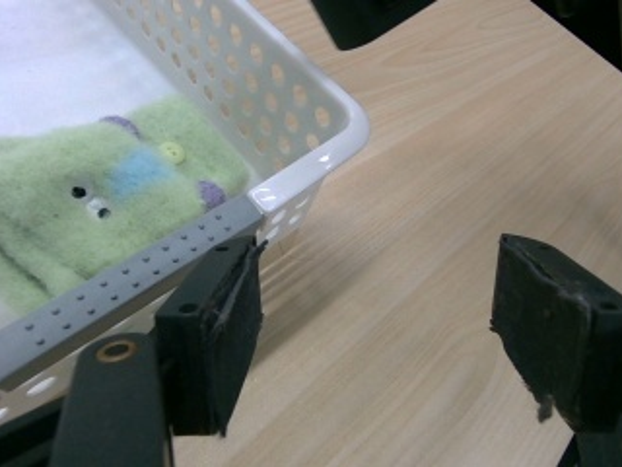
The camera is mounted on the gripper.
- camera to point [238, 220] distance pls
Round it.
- 5in
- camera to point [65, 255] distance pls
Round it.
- 6in
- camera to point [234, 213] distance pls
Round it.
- 5in
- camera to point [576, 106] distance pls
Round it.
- 15in
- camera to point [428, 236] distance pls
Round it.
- 10in
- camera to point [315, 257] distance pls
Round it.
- 9in
